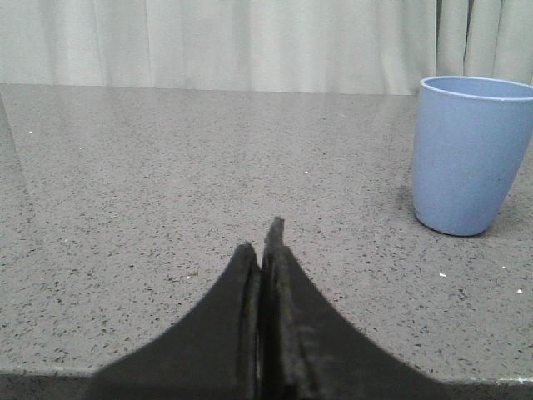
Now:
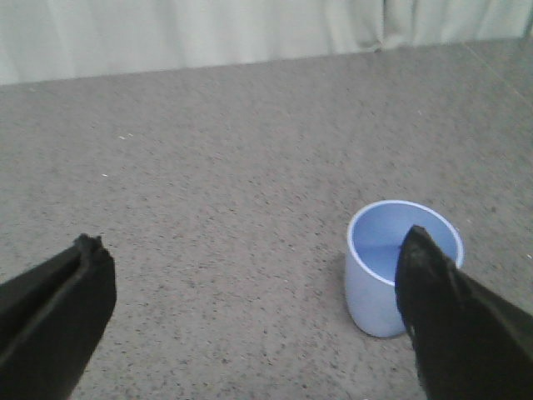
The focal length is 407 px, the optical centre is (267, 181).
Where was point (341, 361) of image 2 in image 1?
[408, 245]
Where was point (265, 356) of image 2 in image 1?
[319, 234]
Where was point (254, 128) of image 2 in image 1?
[312, 119]
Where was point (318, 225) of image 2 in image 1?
[378, 169]
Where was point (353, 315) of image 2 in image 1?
[421, 208]
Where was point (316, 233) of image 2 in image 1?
[376, 173]
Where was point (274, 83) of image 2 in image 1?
[332, 102]
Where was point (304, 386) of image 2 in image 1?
[364, 255]
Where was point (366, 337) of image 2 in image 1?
[436, 233]
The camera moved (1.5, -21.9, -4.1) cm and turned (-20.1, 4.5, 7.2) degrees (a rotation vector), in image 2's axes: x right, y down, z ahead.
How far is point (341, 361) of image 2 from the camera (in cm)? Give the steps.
Match in image 1: (408, 245)
Lens distortion: small
Without the rotation = (408, 245) rotated by (20.1, -4.5, -7.2) degrees = (372, 85)
Shift in y = 85 - 361 = -276 px
Pixels from centre = 85 - 181 = -96 px
Depth = (focal length × move down - pixels from centre × move ahead) / shift = (407 × (-21.9) - (-96) × (-4.1)) / (-276) = (-8913.3 - 393.6) / (-276) = -9306.9 / (-276) = 33.7 cm
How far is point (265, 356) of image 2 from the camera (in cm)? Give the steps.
Match in image 1: (319, 234)
Lens distortion: small
Without the rotation = (319, 234) rotated by (20.1, -4.5, -7.2) degrees = (284, 85)
Shift in y = 85 - 356 = -271 px
Pixels from centre = 85 - 181 = -96 px
Depth = (focal length × move down - pixels from centre × move ahead) / shift = (407 × (-21.9) - (-96) × (-4.1)) / (-271) = (-8913.3 - 393.6) / (-271) = -9306.9 / (-271) = 34.3 cm
